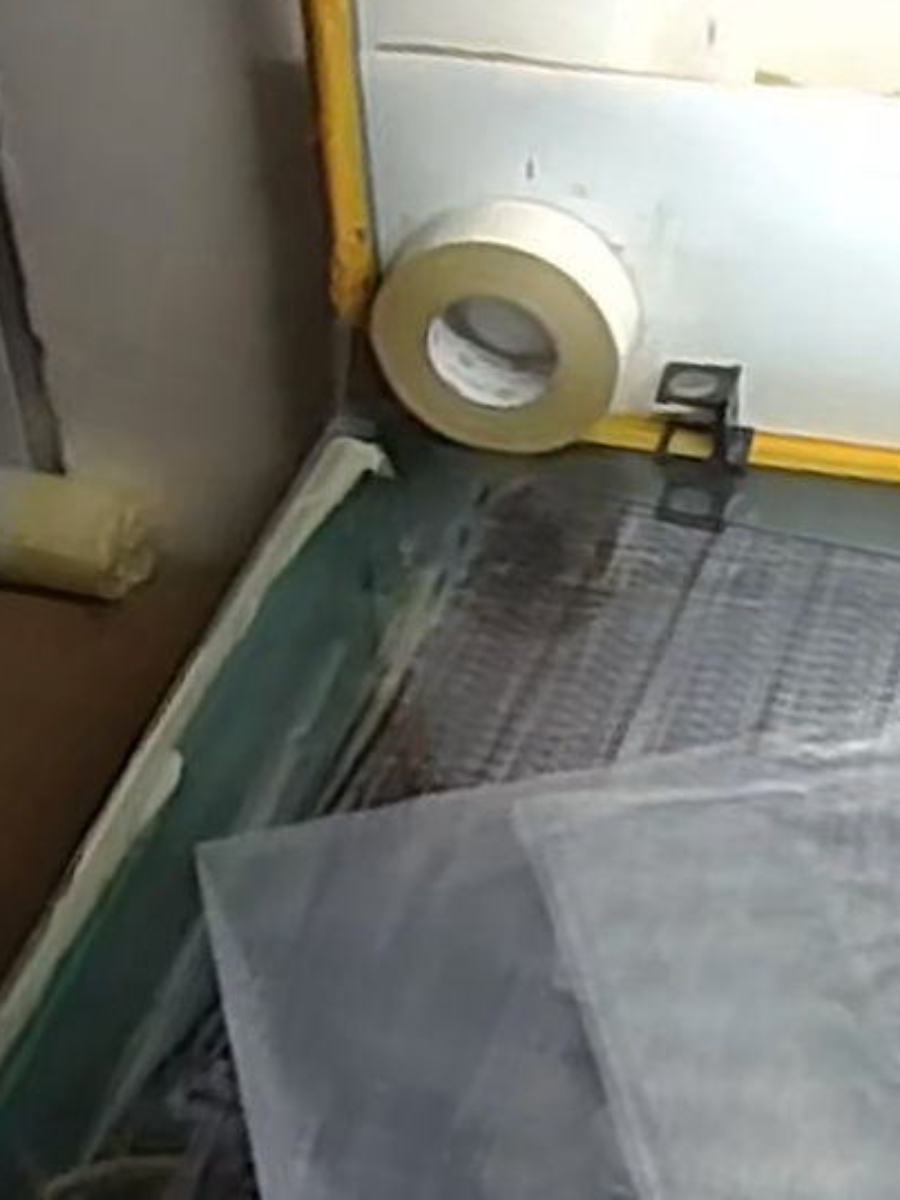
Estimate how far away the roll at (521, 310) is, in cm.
106.8
